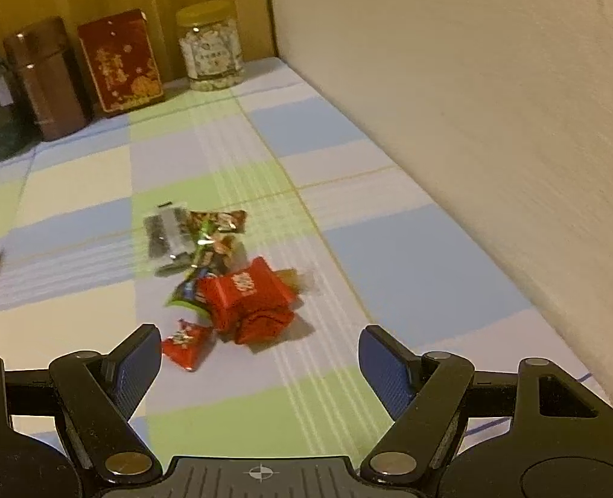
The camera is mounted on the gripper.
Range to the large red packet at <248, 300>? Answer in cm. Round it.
33
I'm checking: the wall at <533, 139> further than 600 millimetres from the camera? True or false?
False
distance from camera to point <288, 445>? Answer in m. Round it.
0.27
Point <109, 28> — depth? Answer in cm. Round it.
59
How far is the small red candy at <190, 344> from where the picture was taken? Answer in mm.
313
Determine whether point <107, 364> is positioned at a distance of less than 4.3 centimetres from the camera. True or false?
False
